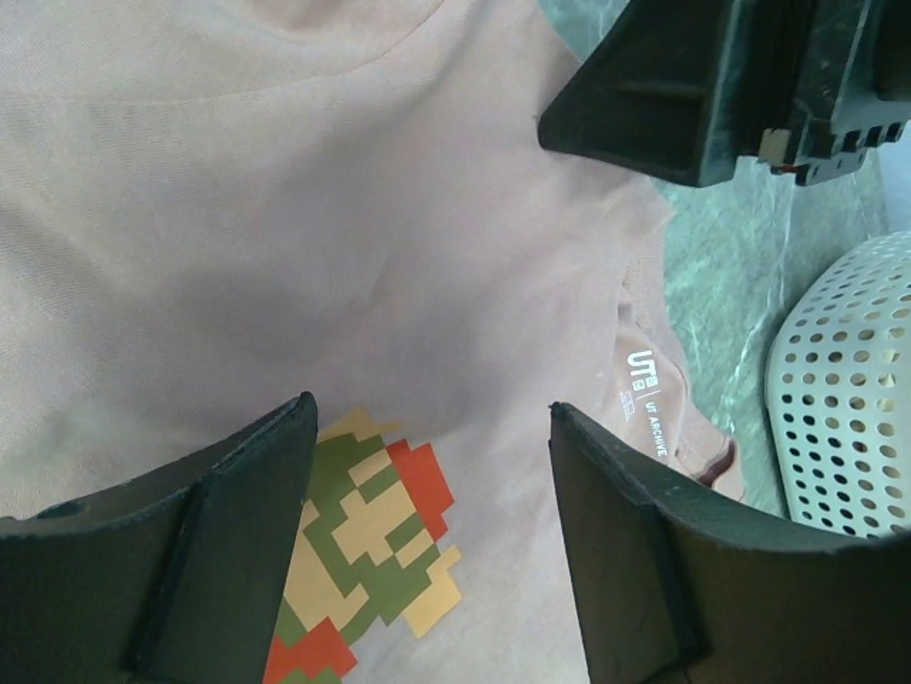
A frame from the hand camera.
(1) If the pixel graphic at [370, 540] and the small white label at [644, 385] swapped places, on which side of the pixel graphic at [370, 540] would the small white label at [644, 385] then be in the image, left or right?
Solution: Left.
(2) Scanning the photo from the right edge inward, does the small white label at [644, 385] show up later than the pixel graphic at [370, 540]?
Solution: No.
